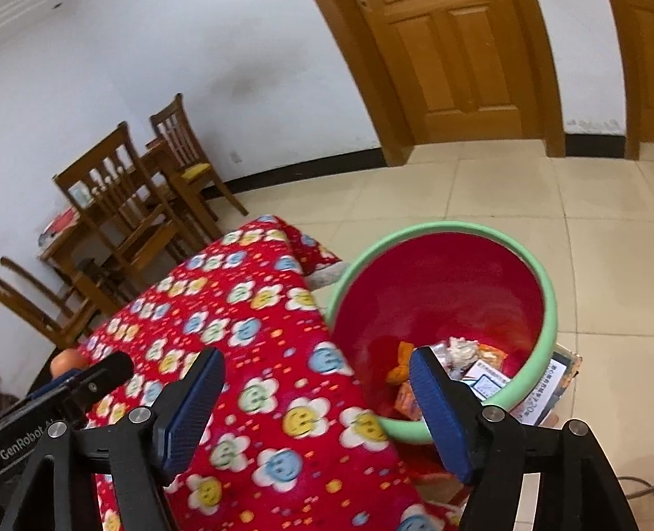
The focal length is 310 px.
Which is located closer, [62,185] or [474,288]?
[474,288]

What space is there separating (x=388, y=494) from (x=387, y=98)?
5.617 ft

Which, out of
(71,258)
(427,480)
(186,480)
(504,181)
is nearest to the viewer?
(186,480)

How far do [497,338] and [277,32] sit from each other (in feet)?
5.517

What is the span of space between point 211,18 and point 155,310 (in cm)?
180.4

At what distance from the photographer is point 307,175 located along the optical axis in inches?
78.92

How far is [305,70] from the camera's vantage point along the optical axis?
144.4 cm

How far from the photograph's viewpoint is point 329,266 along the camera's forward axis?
609 millimetres

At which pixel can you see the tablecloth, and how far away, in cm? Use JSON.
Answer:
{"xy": [276, 429], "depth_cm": 22.1}

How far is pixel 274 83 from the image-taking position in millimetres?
1575

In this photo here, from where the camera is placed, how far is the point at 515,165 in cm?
123.8

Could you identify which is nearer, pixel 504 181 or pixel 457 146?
pixel 504 181

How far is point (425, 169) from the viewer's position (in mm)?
1515

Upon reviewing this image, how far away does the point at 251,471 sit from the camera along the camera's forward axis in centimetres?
19.8

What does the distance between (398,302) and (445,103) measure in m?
1.509

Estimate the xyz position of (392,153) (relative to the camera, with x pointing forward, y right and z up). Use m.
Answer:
(1.626, 0.360, 0.613)

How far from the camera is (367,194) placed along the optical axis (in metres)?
1.571

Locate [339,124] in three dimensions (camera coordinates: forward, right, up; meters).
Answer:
(1.634, 0.075, 0.789)

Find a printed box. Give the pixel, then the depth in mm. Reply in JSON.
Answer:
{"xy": [556, 383], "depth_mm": 360}
